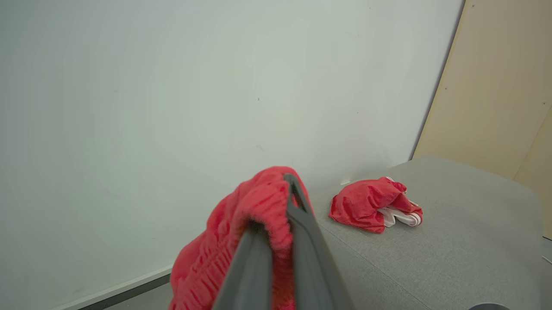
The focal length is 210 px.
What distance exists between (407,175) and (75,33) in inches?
39.99

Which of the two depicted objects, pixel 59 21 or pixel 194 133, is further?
pixel 194 133

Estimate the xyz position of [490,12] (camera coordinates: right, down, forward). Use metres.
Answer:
(1.125, -0.808, 1.020)

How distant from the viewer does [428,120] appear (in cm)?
137.1

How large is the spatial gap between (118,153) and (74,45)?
22.9 centimetres

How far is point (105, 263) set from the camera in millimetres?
549

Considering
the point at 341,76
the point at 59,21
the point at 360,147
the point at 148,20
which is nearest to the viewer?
the point at 59,21

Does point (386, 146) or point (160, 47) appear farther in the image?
point (386, 146)

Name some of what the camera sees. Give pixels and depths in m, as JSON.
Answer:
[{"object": "red clothing", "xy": [241, 215], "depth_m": 0.078}, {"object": "beige panel", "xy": [496, 86], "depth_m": 1.063}]

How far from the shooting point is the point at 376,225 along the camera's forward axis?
1.625 ft

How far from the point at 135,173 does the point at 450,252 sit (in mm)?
762

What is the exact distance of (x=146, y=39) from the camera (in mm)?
437

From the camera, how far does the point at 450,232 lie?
0.50 m

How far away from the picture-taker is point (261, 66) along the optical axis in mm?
621

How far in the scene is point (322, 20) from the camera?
68.4 centimetres

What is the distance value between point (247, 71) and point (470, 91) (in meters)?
1.33

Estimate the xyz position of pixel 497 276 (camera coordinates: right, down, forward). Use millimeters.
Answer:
(450, 228, 399)

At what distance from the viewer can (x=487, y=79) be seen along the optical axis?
3.574 feet
